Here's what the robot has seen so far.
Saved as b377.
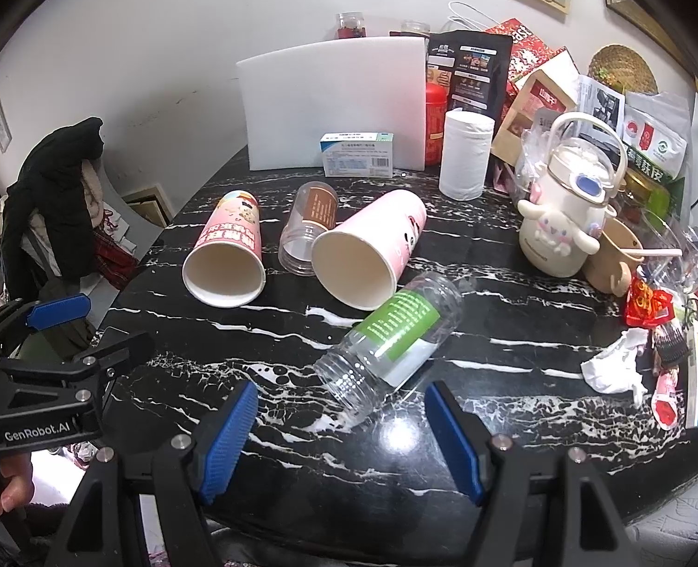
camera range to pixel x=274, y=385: 24.2 cm
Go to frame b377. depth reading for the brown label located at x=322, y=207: 32.6 cm
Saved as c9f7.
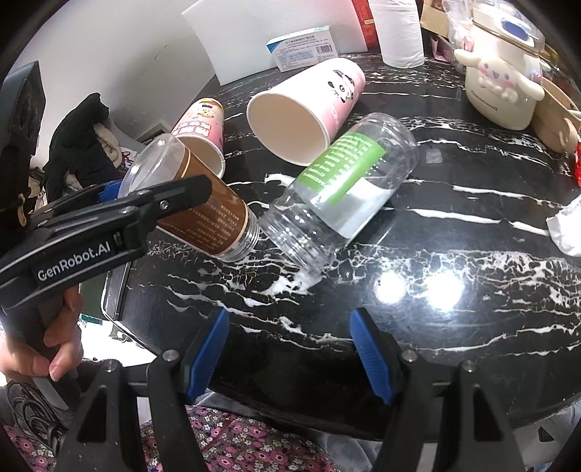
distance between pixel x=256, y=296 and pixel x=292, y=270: 3.9 cm
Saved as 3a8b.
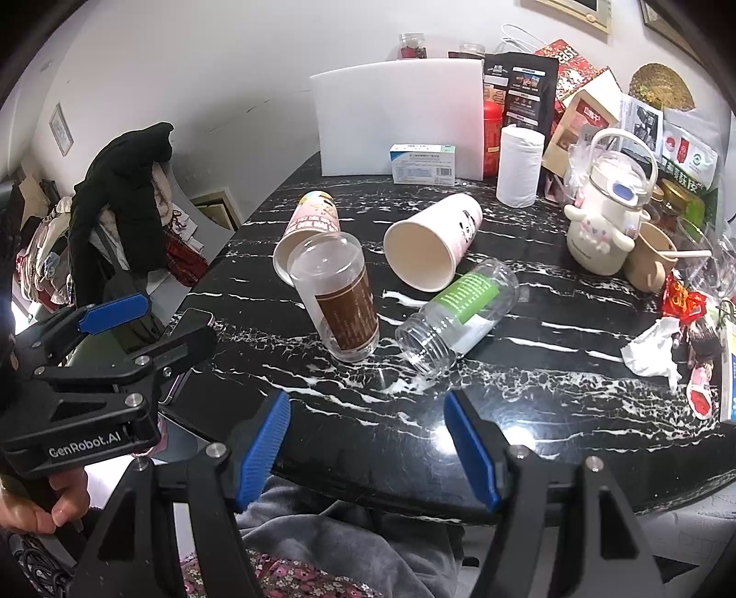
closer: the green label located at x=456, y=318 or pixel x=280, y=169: the green label located at x=456, y=318
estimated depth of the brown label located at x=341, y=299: 21.3 cm
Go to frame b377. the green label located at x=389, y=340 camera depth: 19.8 cm
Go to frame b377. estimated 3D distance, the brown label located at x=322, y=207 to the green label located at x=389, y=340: 19.2 cm
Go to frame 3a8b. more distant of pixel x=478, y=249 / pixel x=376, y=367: pixel x=478, y=249
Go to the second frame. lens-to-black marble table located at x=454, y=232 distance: 14.1 cm
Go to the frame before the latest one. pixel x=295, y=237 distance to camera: 13.5 cm
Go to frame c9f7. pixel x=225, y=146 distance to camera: 29.5 cm
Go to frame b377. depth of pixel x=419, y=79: 35.9 cm
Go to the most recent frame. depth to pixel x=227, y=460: 7.3 cm
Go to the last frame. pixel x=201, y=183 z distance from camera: 95.1 cm
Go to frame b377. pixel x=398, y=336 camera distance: 20.0 cm
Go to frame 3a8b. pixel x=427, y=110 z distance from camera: 41.1 cm
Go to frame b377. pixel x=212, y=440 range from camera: 7.2 cm
